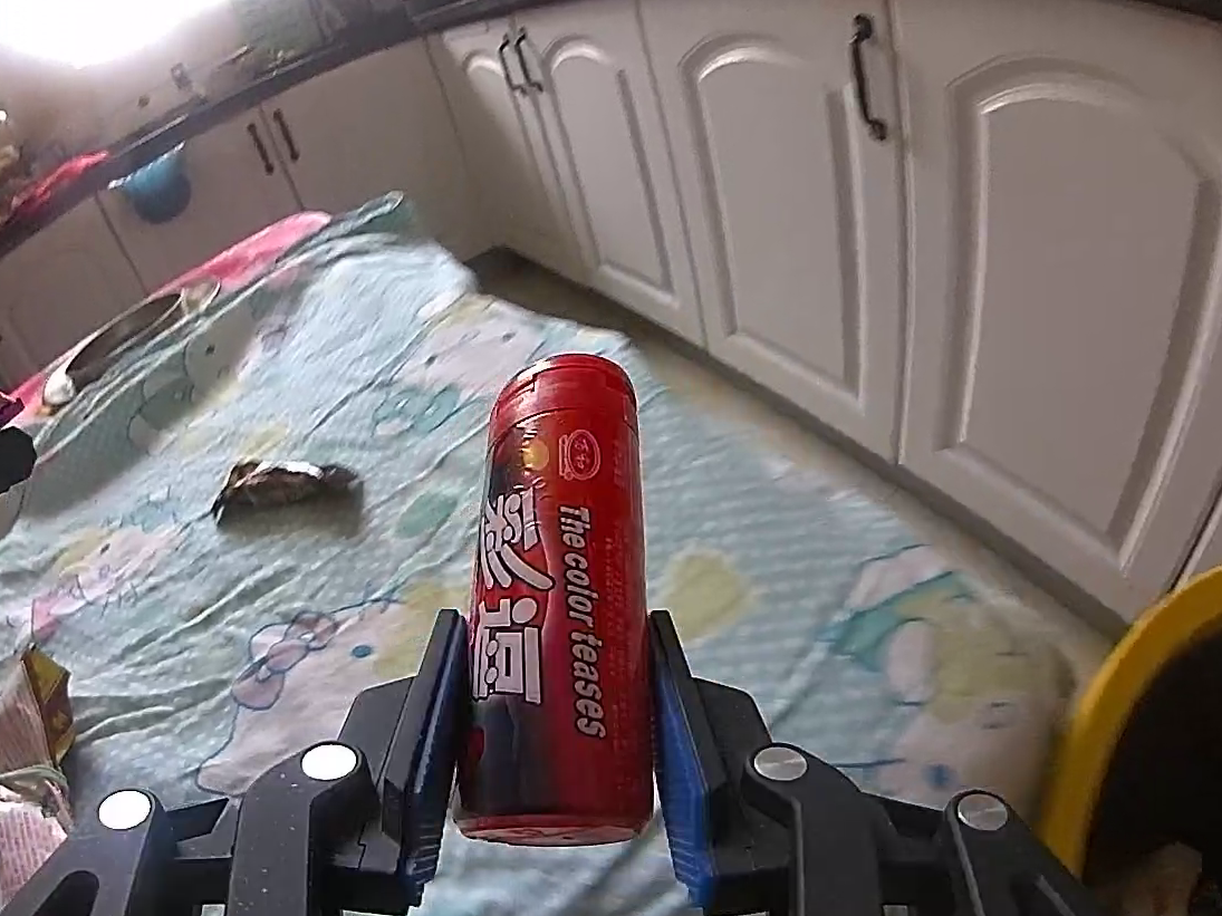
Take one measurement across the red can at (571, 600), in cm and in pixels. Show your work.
True size ≈ 2.8 cm
Endpoints: (471, 598), (645, 602)
Size in the image = √((645 - 471)² + (602 - 598)²) = 174 px
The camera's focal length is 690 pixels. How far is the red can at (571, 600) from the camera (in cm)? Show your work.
Depth = focal length · true size / size in the image = 690 · 2.8 / 174 = 11.1 cm
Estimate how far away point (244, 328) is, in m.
0.432
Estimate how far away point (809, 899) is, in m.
0.053
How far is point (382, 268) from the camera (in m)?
0.461
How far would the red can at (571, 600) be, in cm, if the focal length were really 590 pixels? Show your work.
Depth = focal length · true size / size in the image = 590 · 2.8 / 174 = 9.5 cm
